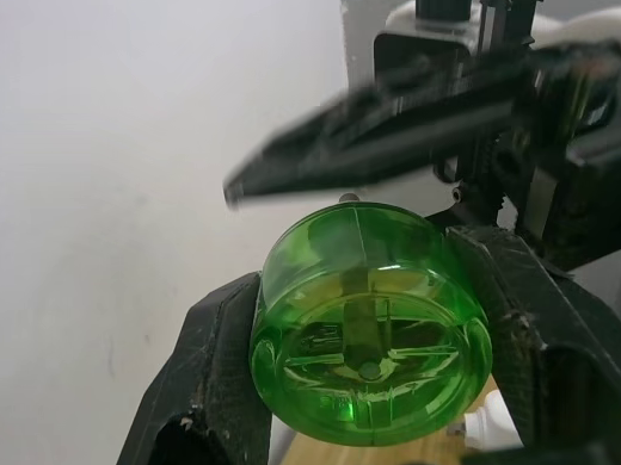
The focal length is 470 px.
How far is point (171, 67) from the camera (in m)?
0.293
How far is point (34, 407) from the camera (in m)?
0.218
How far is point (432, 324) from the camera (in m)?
0.082
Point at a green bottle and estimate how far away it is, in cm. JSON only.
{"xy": [372, 353], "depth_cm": 8.6}
